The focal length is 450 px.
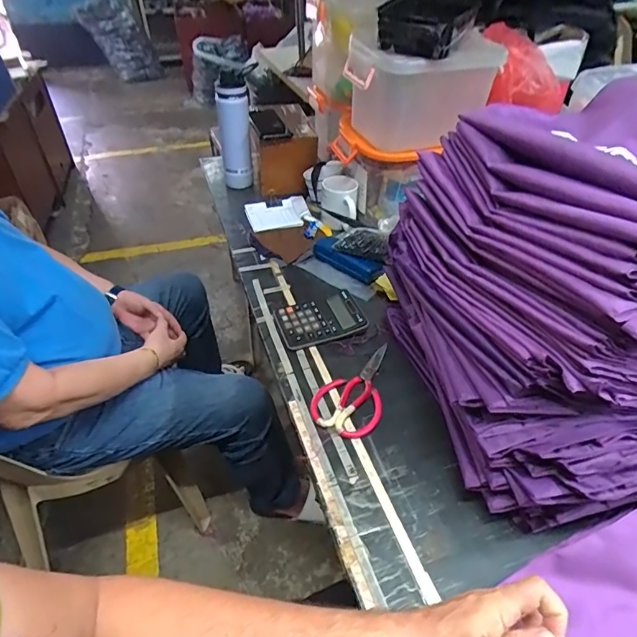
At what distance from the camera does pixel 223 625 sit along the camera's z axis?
355mm

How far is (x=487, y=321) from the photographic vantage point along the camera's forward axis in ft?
1.793

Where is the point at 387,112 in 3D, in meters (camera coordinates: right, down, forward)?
(0.132, -0.394, 0.865)

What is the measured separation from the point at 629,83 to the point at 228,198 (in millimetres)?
844

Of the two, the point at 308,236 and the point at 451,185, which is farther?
the point at 308,236

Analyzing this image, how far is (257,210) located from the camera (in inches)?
41.80

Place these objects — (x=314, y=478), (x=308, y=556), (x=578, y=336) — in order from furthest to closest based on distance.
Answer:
(x=308, y=556)
(x=314, y=478)
(x=578, y=336)

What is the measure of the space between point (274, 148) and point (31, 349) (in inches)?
25.70

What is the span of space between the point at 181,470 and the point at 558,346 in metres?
1.221

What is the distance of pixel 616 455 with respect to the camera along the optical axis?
0.472 m

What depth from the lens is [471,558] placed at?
19.88 inches

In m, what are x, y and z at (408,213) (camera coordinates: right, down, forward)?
(0.139, -0.162, 0.697)

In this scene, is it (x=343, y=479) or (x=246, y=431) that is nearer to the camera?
(x=343, y=479)

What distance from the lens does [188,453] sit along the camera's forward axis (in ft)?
4.580

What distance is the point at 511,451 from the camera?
1.629 ft

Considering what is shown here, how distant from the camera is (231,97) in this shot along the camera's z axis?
99.9 centimetres

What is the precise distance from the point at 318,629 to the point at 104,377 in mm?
607

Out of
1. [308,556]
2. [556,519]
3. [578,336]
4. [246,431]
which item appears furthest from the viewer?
[308,556]

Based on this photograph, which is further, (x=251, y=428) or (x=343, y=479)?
(x=251, y=428)

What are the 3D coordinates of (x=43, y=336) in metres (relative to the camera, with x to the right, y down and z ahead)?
(-0.468, 0.031, 0.769)

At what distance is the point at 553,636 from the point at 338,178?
2.902 ft

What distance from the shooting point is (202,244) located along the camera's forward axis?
2.450m

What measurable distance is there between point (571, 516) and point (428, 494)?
6.17 inches
